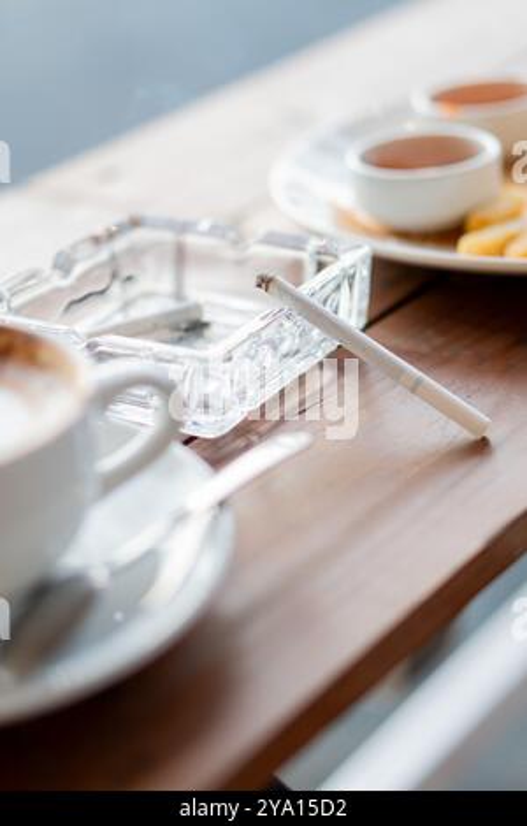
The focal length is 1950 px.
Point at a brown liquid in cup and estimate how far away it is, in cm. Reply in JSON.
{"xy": [420, 152], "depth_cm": 78.8}
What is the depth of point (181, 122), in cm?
96.7
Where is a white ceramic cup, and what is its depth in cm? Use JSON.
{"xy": [425, 181], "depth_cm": 75.3}
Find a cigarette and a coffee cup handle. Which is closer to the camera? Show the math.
Cigarette: at (378, 355), depth ≈ 65.3 cm
Coffee cup handle: at (143, 440), depth ≈ 57.6 cm
Compare the depths: 57.6 < 65.3
Closer: coffee cup handle
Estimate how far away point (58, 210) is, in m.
0.859
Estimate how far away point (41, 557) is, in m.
0.546
